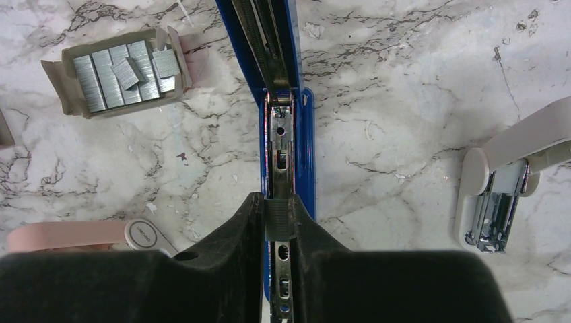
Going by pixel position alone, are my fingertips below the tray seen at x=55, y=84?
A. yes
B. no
A. yes

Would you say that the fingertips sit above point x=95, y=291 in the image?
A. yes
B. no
A. yes

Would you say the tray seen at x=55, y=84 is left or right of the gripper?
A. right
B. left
B. left

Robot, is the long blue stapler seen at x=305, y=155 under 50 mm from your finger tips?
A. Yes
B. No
A. Yes

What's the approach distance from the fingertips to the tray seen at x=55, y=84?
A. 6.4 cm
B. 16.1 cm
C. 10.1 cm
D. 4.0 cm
A. 6.4 cm

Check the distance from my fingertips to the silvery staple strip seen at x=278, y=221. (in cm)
1.3 cm

